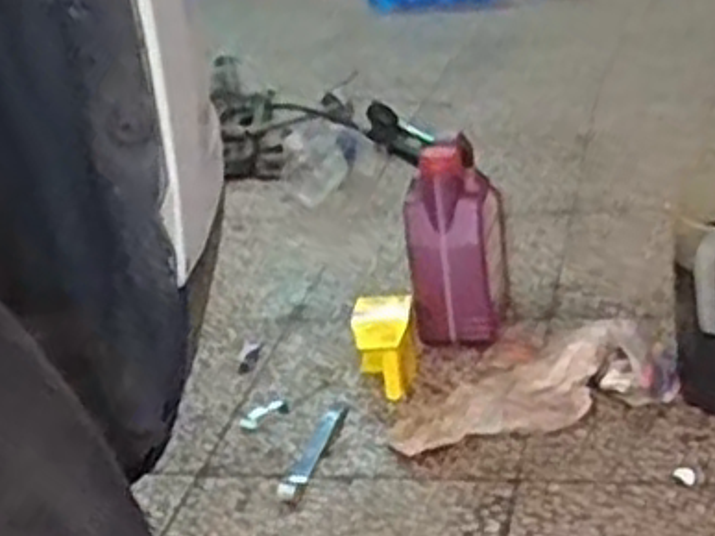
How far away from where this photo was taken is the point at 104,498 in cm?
41.2

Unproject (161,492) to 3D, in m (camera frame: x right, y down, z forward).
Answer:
(-0.223, 0.257, 1.361)

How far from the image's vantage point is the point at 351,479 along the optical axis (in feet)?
4.391

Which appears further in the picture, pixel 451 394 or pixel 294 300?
pixel 294 300

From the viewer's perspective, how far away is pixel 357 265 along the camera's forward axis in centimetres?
179.6

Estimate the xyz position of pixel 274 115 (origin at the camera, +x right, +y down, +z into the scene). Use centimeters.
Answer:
(-16.6, -30.7, 240.8)

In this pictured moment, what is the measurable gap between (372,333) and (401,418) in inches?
5.05

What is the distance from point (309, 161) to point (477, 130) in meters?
0.364

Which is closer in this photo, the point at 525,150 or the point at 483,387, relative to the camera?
the point at 483,387

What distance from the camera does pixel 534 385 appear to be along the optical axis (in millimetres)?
1411

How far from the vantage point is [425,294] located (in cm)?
156.6

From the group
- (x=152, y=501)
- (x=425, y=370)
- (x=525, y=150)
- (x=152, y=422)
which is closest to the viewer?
(x=152, y=422)

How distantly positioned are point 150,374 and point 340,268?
125.1 cm

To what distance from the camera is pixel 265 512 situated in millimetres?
1316

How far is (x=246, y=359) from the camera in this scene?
1.612 m

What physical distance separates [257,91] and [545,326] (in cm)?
113.2

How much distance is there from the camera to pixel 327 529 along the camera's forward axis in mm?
1272

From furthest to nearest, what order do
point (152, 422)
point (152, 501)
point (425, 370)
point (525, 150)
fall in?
1. point (525, 150)
2. point (425, 370)
3. point (152, 501)
4. point (152, 422)

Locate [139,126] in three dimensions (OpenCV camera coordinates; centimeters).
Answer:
(-8.7, -5.7, 48.7)

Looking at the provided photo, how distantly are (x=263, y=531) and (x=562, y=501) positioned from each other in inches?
12.93

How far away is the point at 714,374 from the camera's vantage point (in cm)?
139.9

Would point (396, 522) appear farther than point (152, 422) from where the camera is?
Yes

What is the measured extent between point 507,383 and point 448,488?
0.625 ft
